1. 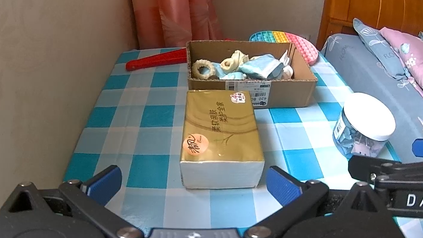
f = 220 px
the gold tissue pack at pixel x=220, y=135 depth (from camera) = 26 centimeters
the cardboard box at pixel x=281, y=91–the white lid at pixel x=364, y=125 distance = 15 centimeters
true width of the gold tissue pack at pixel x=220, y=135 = 9 centimeters
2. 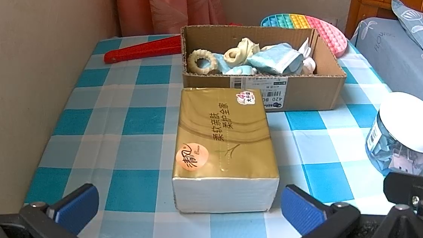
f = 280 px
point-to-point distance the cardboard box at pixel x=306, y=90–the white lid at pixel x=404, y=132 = 14 centimeters
